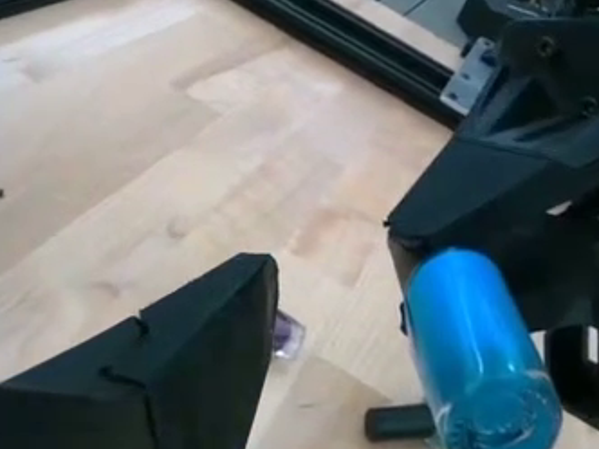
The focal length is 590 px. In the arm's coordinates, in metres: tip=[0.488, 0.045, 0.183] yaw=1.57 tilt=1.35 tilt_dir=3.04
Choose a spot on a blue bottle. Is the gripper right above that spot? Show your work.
Blue bottle: pixel (480, 361)
Going straight down, the gripper lands at: (434, 262)
Gap right in the image: about 0.000 m
Gap up in the image: about -0.028 m
Image right, in the arm's axes = (cos(yaw), sin(yaw)) = (cos(1.57), sin(1.57)) = (0.001, 1.000)
Image up, in the arm's axes = (-sin(yaw), cos(yaw)) = (-1.000, 0.001)
Move = gap right * image right + gap up * image up = 0.000 * (0.001, 1.000) + (-0.028) * (-1.000, 0.001) = (0.028, 0.000) m
New position = tip + move = (0.488, 0.045) + (0.028, 0.000) = (0.516, 0.045) m
Distance to move = sqrt(0.028^2 + 0.000^2) = 0.028 m
Lined up (within 0.02 m)? 0.028 >= 0.02, so no
